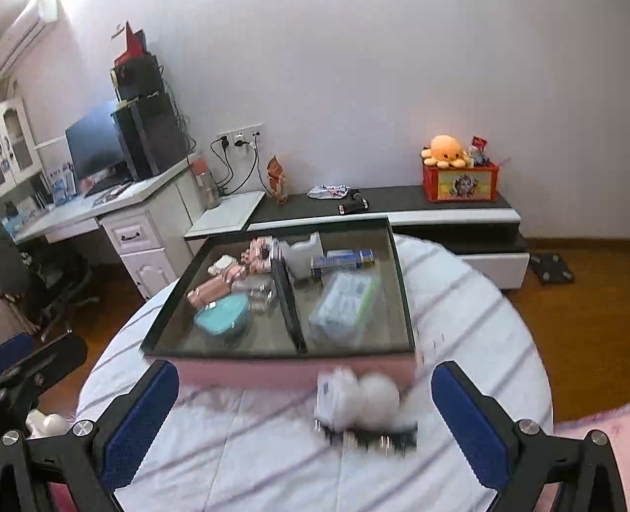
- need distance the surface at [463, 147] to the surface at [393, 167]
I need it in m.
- About 0.375 m, straight-line.
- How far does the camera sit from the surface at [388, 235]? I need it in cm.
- Close to 42.0 cm.
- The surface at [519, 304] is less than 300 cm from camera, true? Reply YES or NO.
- YES
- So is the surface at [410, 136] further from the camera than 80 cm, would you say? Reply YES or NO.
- YES
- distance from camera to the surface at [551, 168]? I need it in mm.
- I'd say 1223 mm.
